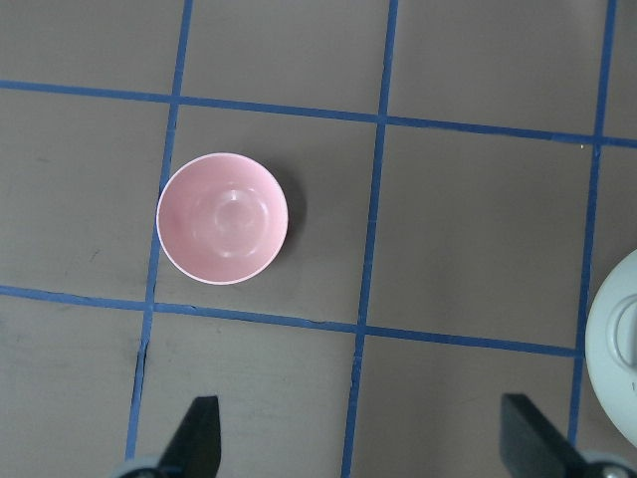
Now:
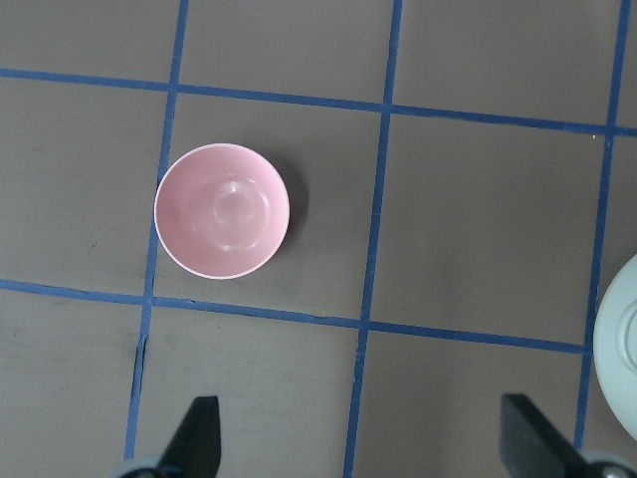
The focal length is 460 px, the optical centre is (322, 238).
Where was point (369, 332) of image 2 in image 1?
[366, 336]
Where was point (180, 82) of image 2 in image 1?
[182, 94]
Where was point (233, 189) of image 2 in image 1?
[233, 197]
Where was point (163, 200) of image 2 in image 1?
[165, 208]
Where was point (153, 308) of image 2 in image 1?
[154, 313]
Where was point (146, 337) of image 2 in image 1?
[147, 342]
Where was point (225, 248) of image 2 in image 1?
[225, 255]
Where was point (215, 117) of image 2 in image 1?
[216, 127]
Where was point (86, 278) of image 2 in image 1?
[88, 284]
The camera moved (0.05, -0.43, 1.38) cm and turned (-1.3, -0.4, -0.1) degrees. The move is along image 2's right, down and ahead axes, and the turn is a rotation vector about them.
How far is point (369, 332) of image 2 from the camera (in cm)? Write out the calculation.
Same point in image 1: (366, 336)
Lens distortion: small
Without the rotation = (366, 336) rotated by (1.3, 0.4, 0.1) degrees = (369, 325)
Disparity in y = 325 - 332 = -7 px, too small to triangulate
Depth: about 50.0 cm
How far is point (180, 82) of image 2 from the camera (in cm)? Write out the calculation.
Same point in image 1: (182, 94)
Lens distortion: small
Without the rotation = (182, 94) rotated by (1.3, 0.4, 0.1) degrees = (185, 83)
Disparity in x = 185 - 180 = 5 px, too small to triangulate
Depth: about 51.7 cm
